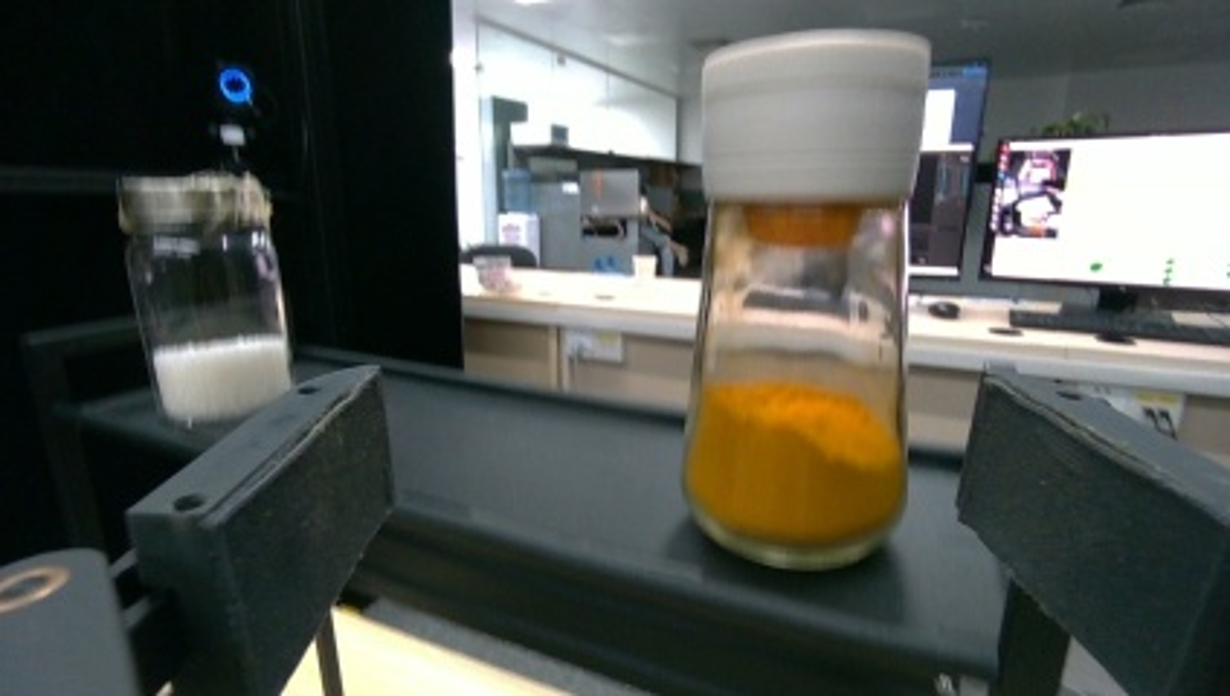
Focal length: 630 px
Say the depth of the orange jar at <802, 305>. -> 5.9 inches
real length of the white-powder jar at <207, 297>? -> 3.8 inches
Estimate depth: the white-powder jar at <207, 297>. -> 9.7 inches
